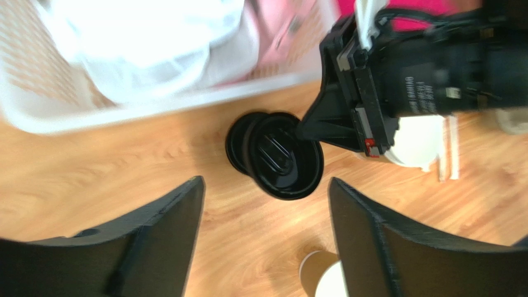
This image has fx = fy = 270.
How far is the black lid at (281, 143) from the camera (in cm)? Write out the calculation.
Actual span ≈ 9.3 cm
Endpoints: (279, 112), (286, 199)
Span in pixels = √((286 - 279)² + (199 - 112)²) = 87 px
Depth = focal length · actual span / span in pixels = 270 · 9.3 / 87 = 28.9 cm
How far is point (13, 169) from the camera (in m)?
0.316
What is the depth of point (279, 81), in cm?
29.4
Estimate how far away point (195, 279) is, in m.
0.353
